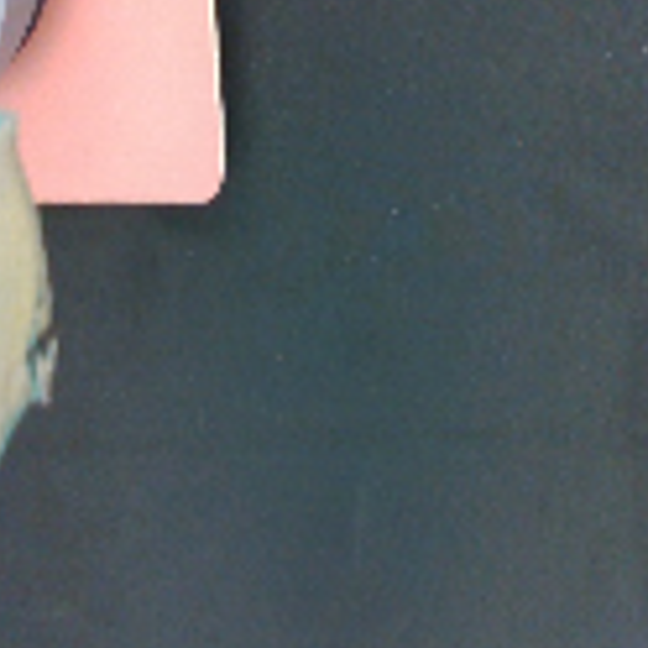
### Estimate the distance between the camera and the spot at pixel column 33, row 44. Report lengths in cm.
32.4 centimetres

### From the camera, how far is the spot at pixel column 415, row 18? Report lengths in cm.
34.1 centimetres

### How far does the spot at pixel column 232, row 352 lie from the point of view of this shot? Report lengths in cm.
39.7 centimetres

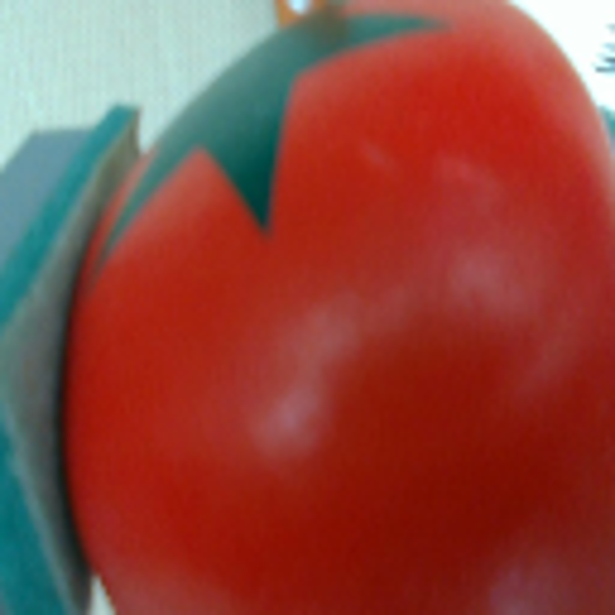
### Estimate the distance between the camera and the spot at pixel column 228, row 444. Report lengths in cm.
4.6 centimetres

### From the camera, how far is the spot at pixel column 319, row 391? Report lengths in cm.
4.4 centimetres

